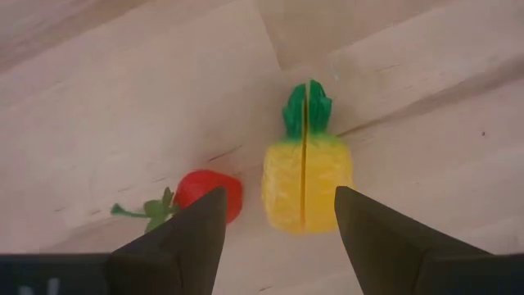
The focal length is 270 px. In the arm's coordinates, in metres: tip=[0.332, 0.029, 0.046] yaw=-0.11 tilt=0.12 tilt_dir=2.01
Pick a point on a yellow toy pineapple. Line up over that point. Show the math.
Yellow toy pineapple: at (305, 177)
Going straight down, the gripper lands at: (283, 175)
Error right in the picture ~ 0.011 m
Error up in the picture ~ 0.000 m
Picture right, in the arm's axes = (cos(yaw), sin(yaw)) = (cos(-0.11), sin(-0.11)) = (0.994, -0.110)
Picture up, in the arm's axes = (-sin(yaw), cos(yaw)) = (0.110, 0.994)
Move = error right * picture right + error up * picture up = 0.011 * (0.994, -0.110) + 0.000 * (0.110, 0.994) = (0.011, -0.001) m
Goal = tip + move = (0.332, 0.029) + (0.011, -0.001) = (0.343, 0.028) m
Length of the move = sqrt(0.011**2 + (-0.001)**2) = 0.011 m
Lined up before moving (within 0.02 m)? 0.011 < 0.02, so yes
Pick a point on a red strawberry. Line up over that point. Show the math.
Red strawberry: at (200, 182)
Going straight down, the gripper lands at: (283, 175)
Error right in the picture ~ -0.045 m
Error up in the picture ~ -0.010 m
Picture right, in the arm's axes = (cos(yaw), sin(yaw)) = (cos(-0.11), sin(-0.11)) = (0.994, -0.110)
Picture up, in the arm's axes = (-sin(yaw), cos(yaw)) = (0.110, 0.994)
Move = error right * picture right + error up * picture up = -0.045 * (0.994, -0.110) + (-0.010) * (0.110, 0.994) = (-0.046, -0.005) m
Goal = tip + move = (0.332, 0.029) + (-0.046, -0.005) = (0.286, 0.024) m
Length of the move = sqrt((-0.046)**2 + (-0.005)**2) = 0.046 m
Lined up before moving (within 0.02 m)? 0.046 >= 0.02, so no
